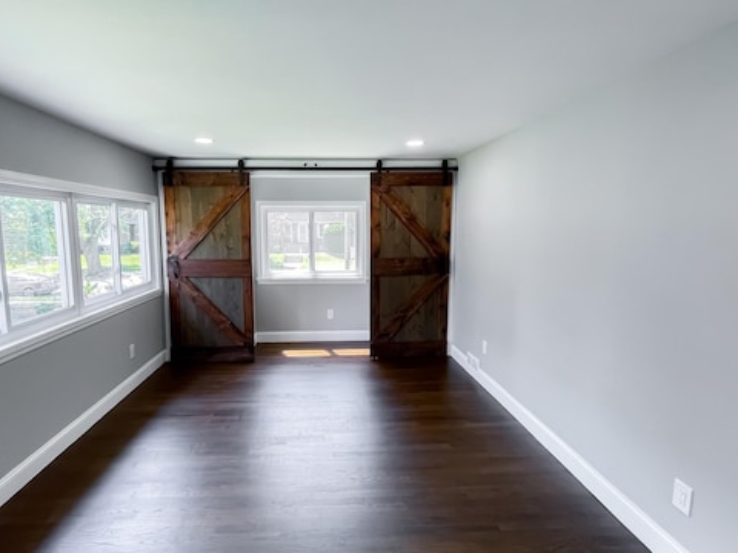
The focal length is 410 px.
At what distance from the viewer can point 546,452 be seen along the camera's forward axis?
2931 millimetres

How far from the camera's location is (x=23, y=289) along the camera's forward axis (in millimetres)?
2487

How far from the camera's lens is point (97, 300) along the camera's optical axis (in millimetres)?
3338

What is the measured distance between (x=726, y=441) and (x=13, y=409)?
3.55m

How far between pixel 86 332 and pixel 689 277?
3.78 m

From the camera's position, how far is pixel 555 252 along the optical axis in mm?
2888

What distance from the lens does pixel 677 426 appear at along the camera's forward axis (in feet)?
6.42

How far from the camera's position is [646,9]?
1555mm

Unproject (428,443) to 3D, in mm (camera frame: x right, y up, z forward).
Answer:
(415, -1208, 2998)

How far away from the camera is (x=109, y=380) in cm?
337

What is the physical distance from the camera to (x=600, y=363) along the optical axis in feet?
8.06

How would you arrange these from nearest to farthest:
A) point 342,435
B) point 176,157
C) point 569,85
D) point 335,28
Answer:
point 335,28
point 569,85
point 342,435
point 176,157

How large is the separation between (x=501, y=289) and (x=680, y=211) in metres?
1.87

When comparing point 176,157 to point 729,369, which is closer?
point 729,369

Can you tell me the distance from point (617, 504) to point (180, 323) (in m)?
4.29

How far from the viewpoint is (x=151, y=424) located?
3120 millimetres

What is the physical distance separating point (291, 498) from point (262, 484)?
0.23 m

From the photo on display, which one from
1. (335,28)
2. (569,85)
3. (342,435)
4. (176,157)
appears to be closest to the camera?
(335,28)

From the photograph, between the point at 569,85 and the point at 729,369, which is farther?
the point at 569,85

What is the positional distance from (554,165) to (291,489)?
2.69 meters

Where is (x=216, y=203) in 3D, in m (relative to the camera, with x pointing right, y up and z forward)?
(-1.75, 0.83, 4.53)

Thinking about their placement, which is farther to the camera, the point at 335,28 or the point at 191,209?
the point at 191,209

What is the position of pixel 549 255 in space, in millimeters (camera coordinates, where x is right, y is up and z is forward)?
(1248, 144, 2962)
